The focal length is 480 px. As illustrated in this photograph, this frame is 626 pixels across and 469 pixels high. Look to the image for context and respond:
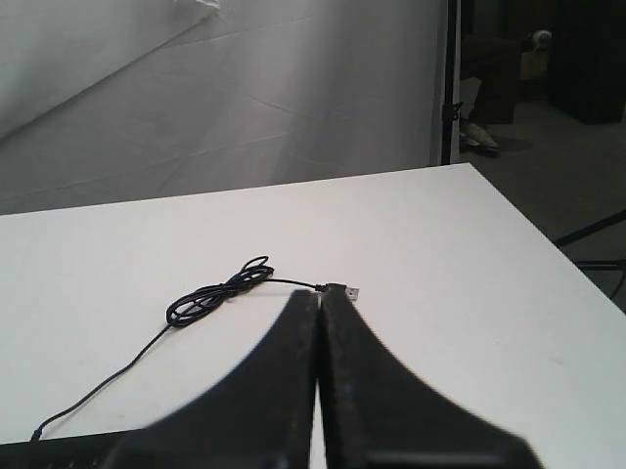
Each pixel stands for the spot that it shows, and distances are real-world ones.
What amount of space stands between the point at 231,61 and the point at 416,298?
724 mm

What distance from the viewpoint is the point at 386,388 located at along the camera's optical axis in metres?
0.071

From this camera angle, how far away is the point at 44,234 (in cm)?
58.1

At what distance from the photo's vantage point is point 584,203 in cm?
166.3

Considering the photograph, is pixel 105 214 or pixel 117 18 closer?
pixel 105 214

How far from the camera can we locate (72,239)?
1.853 ft

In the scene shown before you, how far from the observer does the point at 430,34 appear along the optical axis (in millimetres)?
1036

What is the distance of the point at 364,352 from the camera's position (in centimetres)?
8.4

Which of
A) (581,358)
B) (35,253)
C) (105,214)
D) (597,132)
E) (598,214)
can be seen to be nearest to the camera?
(581,358)

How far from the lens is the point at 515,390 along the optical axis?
0.323 metres

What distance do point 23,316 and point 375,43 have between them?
0.827 meters

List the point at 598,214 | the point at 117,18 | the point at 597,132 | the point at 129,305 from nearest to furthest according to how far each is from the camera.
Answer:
the point at 129,305
the point at 117,18
the point at 598,214
the point at 597,132

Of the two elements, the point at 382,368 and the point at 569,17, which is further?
the point at 569,17

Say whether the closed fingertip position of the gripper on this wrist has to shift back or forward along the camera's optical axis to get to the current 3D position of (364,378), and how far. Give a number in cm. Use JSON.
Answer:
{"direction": "back", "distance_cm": 4.5}

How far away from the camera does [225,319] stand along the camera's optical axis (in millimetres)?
414

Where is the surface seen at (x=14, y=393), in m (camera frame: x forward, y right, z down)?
(0.362, -0.222, 0.133)

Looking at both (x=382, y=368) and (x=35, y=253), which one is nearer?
(x=382, y=368)

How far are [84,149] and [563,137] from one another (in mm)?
2005

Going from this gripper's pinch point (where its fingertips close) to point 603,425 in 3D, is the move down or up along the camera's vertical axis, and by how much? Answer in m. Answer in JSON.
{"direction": "down", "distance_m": 0.094}

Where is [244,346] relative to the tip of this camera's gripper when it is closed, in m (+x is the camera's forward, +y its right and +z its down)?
(0.263, -0.056, 0.070)

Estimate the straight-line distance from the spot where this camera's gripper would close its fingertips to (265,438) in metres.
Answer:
0.066

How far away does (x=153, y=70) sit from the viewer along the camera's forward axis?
0.964 meters

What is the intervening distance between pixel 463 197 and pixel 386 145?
0.571m

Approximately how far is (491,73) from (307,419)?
231.5cm

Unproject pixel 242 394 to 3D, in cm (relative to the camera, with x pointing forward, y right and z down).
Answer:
(6.9, -1.0, 2.6)

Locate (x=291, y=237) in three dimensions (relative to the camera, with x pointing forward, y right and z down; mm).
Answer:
(523, -22, 24)

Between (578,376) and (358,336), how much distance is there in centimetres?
30.6
